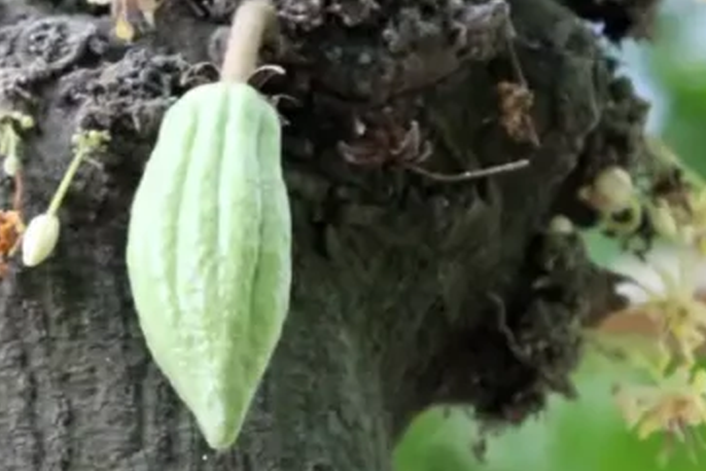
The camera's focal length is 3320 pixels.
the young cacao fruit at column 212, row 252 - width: 21 mm.
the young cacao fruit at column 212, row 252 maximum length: 47 mm.
